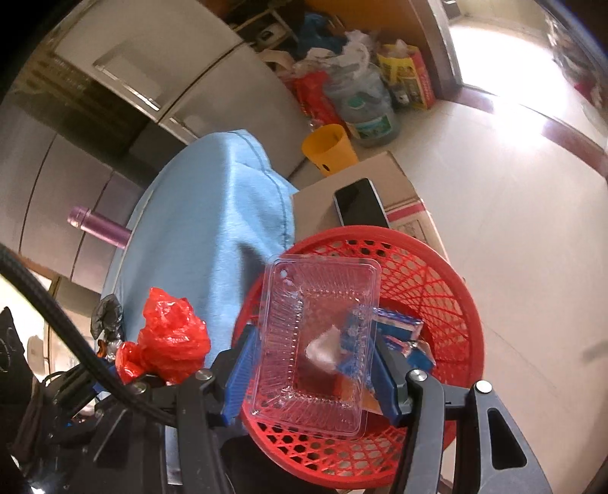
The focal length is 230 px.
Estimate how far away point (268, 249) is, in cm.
29.8
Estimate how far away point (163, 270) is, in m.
0.30
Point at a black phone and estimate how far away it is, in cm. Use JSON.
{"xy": [361, 203], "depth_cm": 35.7}
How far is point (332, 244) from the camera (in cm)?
22.3
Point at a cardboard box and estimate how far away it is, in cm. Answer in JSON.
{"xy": [410, 213], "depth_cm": 31.8}
